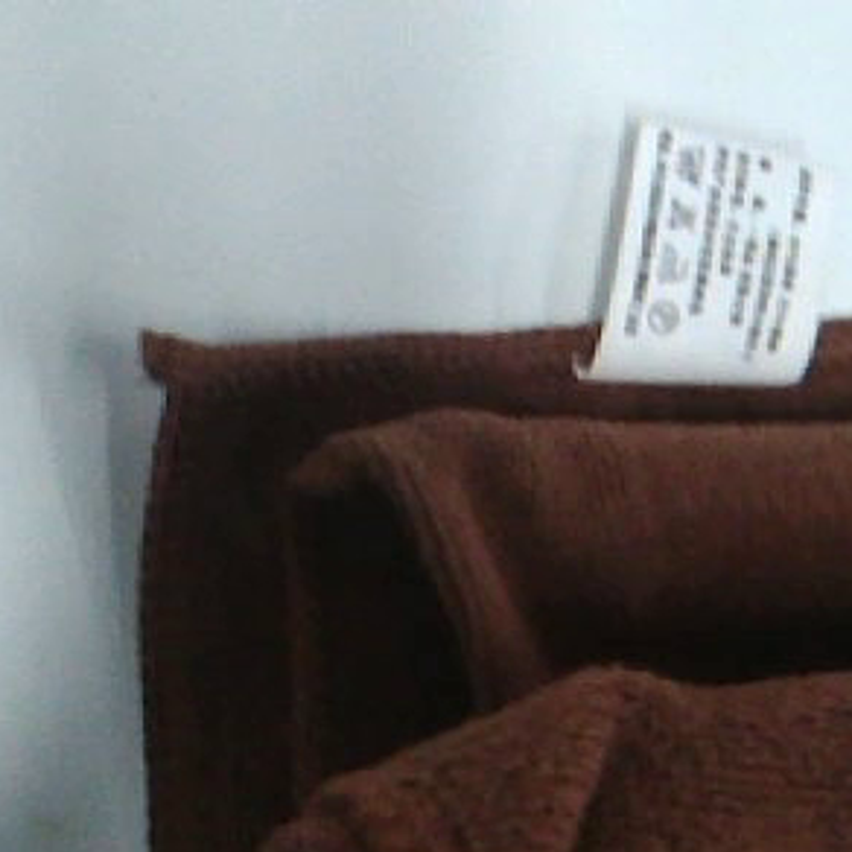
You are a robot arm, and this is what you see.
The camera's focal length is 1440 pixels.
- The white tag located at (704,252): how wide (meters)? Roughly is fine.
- About 0.03 meters
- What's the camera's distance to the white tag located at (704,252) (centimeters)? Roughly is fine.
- About 19 centimeters
